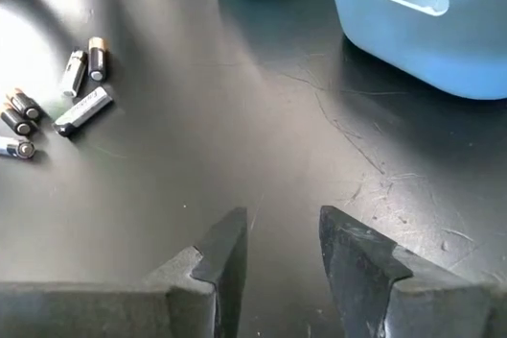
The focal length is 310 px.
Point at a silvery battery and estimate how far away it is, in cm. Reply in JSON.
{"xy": [96, 101], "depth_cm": 24.8}
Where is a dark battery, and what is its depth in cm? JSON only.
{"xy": [25, 106], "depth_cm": 27.3}
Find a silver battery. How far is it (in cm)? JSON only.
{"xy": [77, 63], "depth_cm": 28.0}
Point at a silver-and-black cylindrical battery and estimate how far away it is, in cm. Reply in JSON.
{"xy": [98, 49], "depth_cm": 28.1}
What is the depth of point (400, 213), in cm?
15.4
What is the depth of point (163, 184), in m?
0.205
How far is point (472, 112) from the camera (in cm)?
16.7
